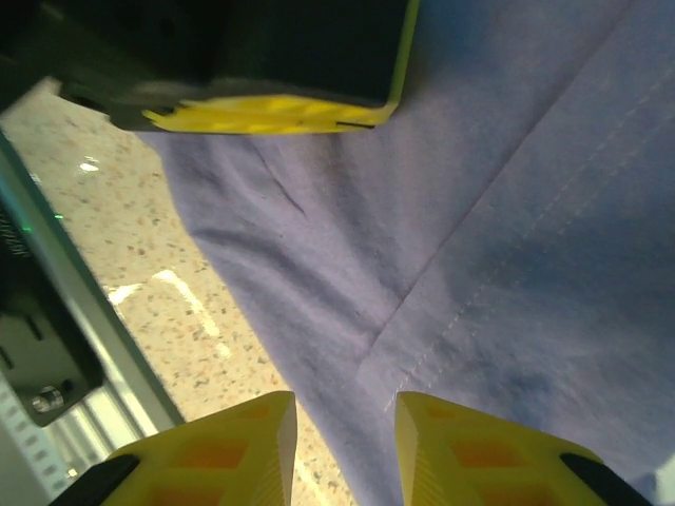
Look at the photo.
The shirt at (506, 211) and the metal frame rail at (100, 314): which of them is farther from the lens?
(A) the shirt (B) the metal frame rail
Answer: B
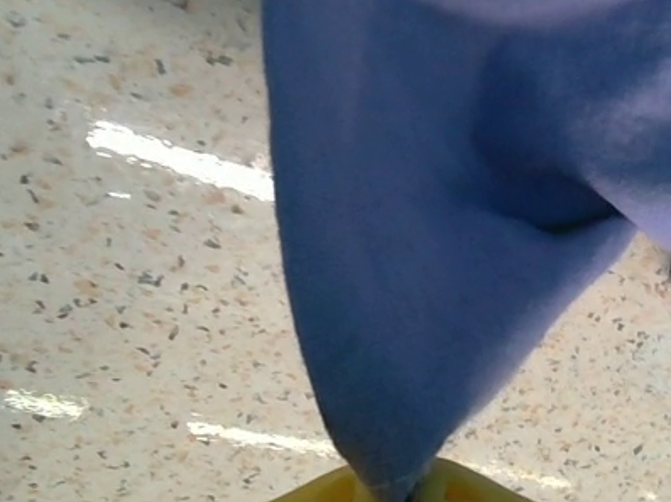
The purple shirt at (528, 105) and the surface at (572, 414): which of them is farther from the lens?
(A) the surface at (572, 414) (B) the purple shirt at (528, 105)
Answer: A
